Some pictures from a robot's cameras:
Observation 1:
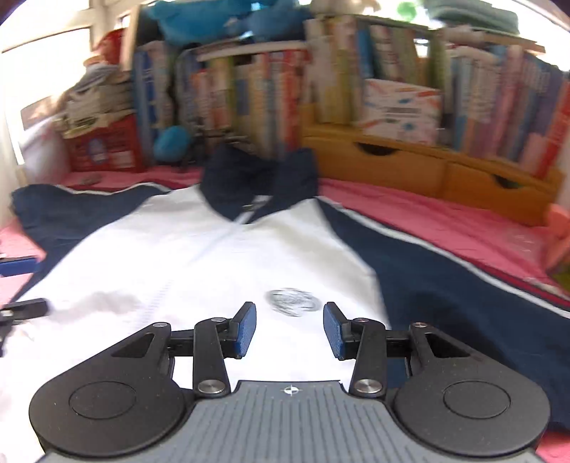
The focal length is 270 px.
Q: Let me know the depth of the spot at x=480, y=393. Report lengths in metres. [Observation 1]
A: 0.045 m.
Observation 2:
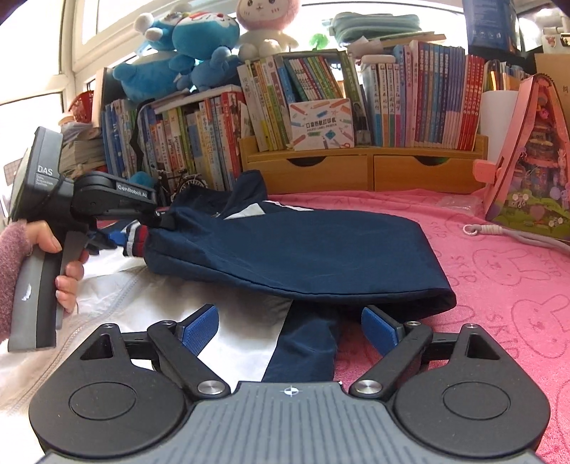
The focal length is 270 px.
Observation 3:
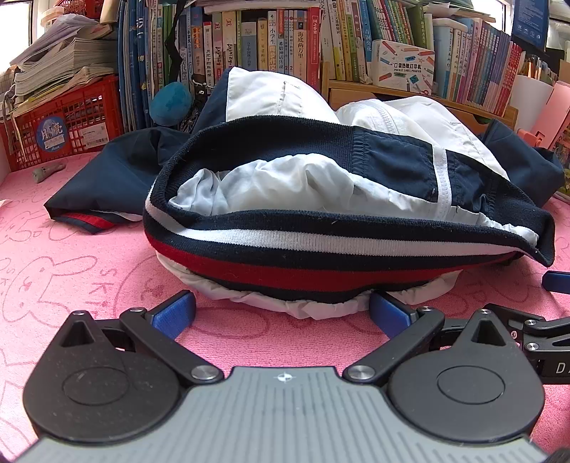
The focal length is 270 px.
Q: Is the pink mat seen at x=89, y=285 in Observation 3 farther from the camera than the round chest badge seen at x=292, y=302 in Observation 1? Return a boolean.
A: False
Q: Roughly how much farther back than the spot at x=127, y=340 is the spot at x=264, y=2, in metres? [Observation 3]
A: 0.244 m.
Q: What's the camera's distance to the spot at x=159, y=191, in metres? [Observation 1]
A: 0.366 m.
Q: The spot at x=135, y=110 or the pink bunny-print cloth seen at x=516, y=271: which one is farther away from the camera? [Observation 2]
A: The spot at x=135, y=110.
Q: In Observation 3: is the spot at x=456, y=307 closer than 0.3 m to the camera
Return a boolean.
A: True
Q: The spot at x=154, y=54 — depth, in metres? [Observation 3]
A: 0.336 m.
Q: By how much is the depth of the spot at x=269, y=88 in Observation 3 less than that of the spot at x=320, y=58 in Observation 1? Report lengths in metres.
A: 0.168 m.
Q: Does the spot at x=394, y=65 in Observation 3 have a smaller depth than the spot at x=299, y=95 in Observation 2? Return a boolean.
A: True
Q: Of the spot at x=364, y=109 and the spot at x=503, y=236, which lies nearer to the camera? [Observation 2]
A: The spot at x=503, y=236.
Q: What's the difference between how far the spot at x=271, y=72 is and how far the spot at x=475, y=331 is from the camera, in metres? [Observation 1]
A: 0.215 m.
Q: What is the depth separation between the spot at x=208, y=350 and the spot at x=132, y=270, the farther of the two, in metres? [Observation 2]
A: 0.104 m.
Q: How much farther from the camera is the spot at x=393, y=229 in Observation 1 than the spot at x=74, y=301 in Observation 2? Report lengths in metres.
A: 0.109 m.
